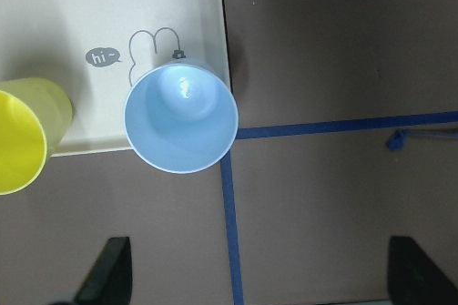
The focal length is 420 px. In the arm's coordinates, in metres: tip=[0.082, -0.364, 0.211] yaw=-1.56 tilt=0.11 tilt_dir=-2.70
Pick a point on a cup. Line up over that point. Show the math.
Cup: at (180, 115)
Going straight down, the gripper lands at: (235, 108)
Offset right in the picture: about -0.047 m
Offset up in the picture: about -0.001 m
Picture right, in the arm's axes = (cos(yaw), sin(yaw)) = (cos(-1.56), sin(-1.56)) = (0.011, -1.000)
Picture up, in the arm's axes = (-sin(yaw), cos(yaw)) = (1.000, 0.011)
Move = offset right * picture right + offset up * picture up = -0.047 * (0.011, -1.000) + (-0.001) * (1.000, 0.011) = (-0.002, 0.047) m
Target = tip + move = (0.082, -0.364) + (-0.002, 0.047) = (0.080, -0.317) m
Distance to move = sqrt((-0.002)^2 + 0.047^2) = 0.047 m
Already lined up (within 0.02 m)? 0.047 >= 0.02, so no
